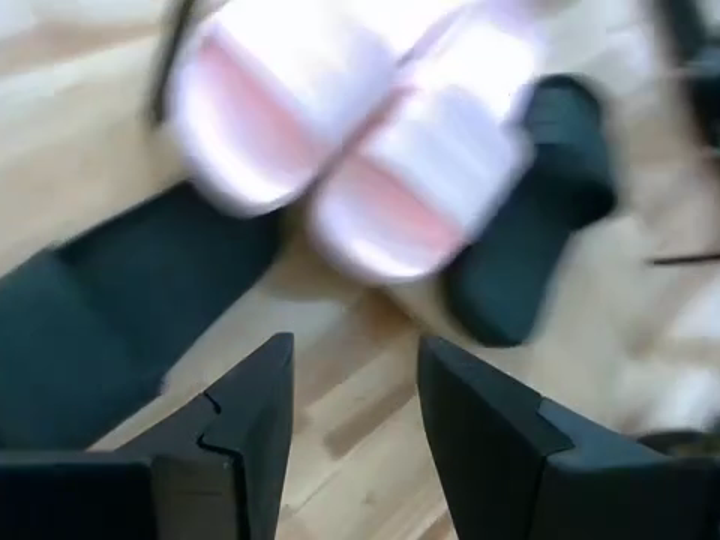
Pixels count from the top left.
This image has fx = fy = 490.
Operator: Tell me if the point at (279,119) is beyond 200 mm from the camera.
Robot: Yes
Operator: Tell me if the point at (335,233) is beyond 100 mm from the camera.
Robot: Yes
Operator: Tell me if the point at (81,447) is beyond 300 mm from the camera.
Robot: No
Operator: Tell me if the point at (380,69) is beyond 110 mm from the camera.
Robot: Yes
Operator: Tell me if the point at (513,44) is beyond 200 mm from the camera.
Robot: Yes
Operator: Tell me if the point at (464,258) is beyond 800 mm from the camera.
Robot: No
